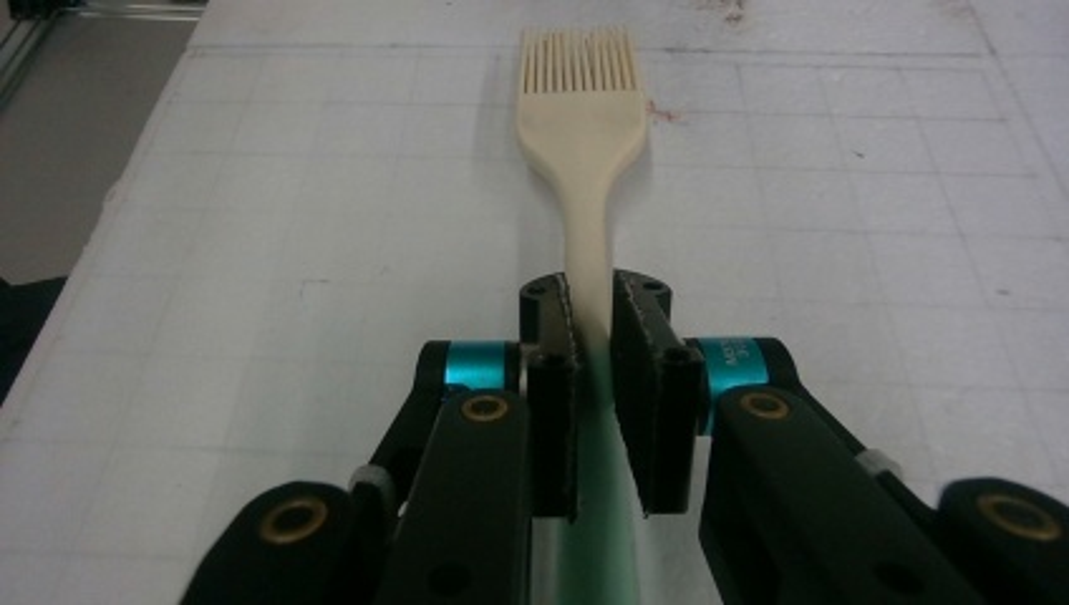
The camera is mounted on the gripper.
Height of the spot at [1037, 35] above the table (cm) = 0.0
